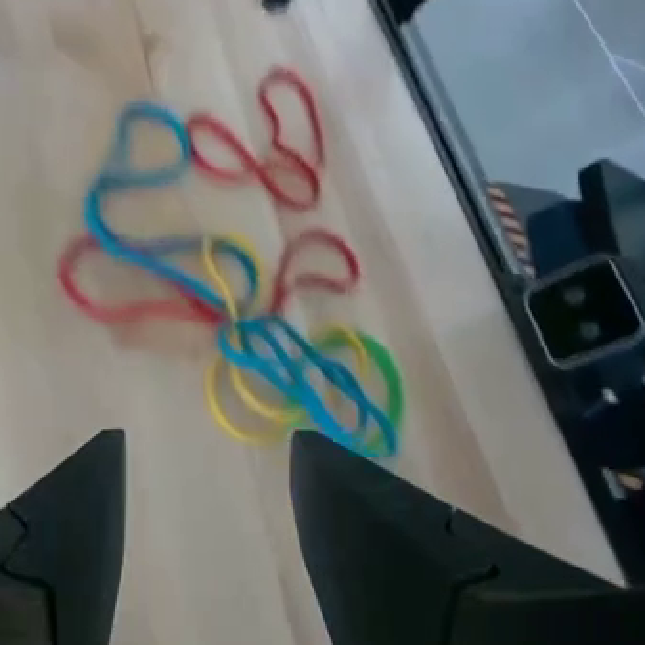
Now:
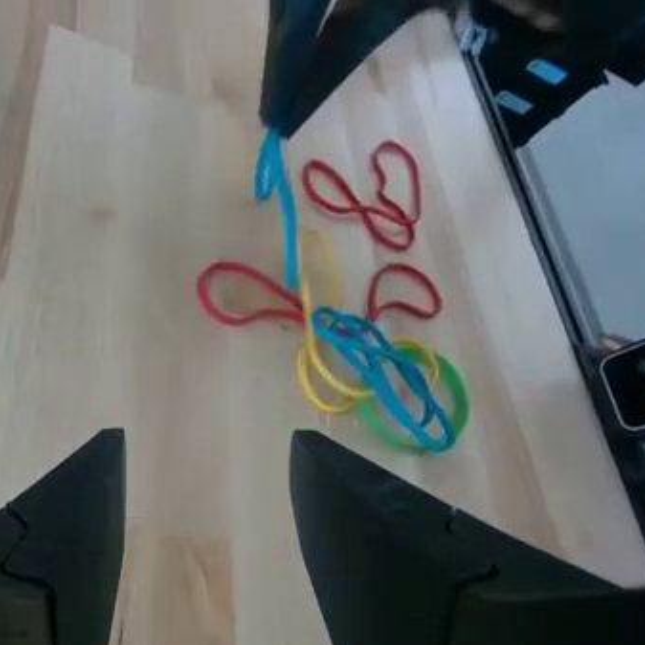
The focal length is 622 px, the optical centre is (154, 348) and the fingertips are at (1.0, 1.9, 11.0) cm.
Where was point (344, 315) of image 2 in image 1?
[255, 321]
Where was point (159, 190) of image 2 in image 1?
[8, 201]
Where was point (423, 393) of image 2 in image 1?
[355, 394]
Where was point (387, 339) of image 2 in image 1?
[307, 339]
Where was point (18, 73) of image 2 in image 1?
out of view
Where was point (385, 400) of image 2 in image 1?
[316, 418]
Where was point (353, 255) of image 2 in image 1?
[254, 234]
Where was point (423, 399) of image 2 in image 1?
[356, 401]
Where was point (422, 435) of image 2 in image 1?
[361, 446]
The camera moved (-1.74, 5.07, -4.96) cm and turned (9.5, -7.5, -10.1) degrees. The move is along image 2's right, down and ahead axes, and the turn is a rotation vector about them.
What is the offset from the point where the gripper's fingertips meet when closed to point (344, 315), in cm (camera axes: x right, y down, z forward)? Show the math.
In image 1: (255, 321)
Lens distortion: small
Corrected for the turn = (255, 321) rotated by (-9.5, 7.5, 10.1) degrees = (336, 451)
Disparity in y = 451 - 315 = 136 px
Pixels from centre = 451 - 348 = 103 px
Depth = (focal length · move down - pixels from centre · move ahead) / disparity = (622 · 5.07 - 103 · (-4.96)) / 136 = (3153.54 - (-510.88)) / 136 = 3664.42 / 136 = 26.9 cm
Right of the camera = (x - centre x) · depth / focal length = (344 - 154) · 26.9 / 622 = 8.2 cm
Down from the camera = (y - centre y) · depth / focal length = (315 - 348) · 26.9 / 622 = -1.4 cm
From the fingertips = (right, down, depth) - fingertips = (8.2, -1.4, 26.9) - (1.0, 1.9, 11.0) = (7.2, -3.3, 15.9) cm
If I closed now, would that point be between the fingertips? no
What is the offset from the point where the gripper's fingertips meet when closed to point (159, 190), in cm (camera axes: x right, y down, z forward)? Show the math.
In image 1: (8, 201)
Lens distortion: small
Corrected for the turn = (8, 201) rotated by (-9.5, 7.5, 10.1) degrees = (112, 293)
Disparity in y = 293 - 190 = 103 px
Pixels from centre = 293 - 348 = -55 px
Depth = (focal length · move down - pixels from centre · move ahead) / disparity = (622 · 5.07 - (-55) · (-4.96)) / 103 = (3153.54 - 272.8) / 103 = 2880.74 / 103 = 28.0 cm
Right of the camera = (x - centre x) · depth / focal length = (159 - 154) · 28.0 / 622 = 0.2 cm
Down from the camera = (y - centre y) · depth / focal length = (190 - 348) · 28.0 / 622 = -7.1 cm
From the fingertips = (right, down, depth) - fingertips = (0.2, -7.1, 28.0) - (1.0, 1.9, 11.0) = (-0.8, -9.0, 17.0) cm
If I closed now, would that point be between the fingertips? no
